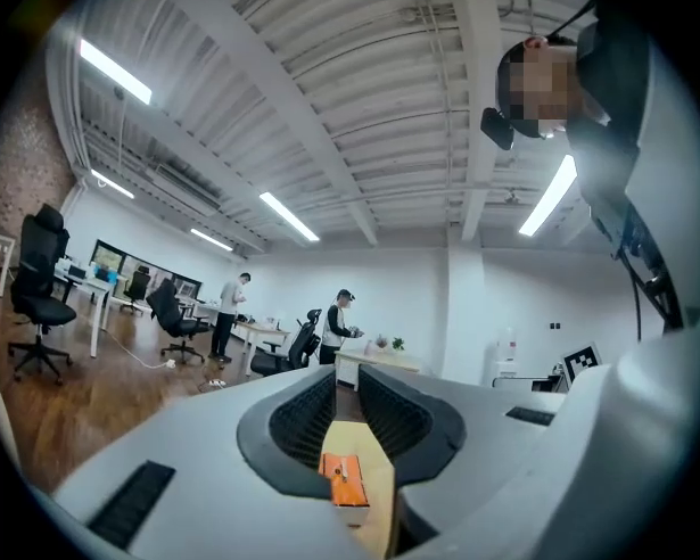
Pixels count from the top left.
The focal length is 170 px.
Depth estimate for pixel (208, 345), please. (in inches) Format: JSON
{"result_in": 113.8}

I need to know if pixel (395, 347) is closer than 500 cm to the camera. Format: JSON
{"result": true}

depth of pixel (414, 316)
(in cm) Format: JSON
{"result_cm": 267.1}

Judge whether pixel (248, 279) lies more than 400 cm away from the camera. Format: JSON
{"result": false}

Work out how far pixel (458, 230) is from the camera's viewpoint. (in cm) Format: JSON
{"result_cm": 257.1}

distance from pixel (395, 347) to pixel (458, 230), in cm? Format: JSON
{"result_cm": 218.0}

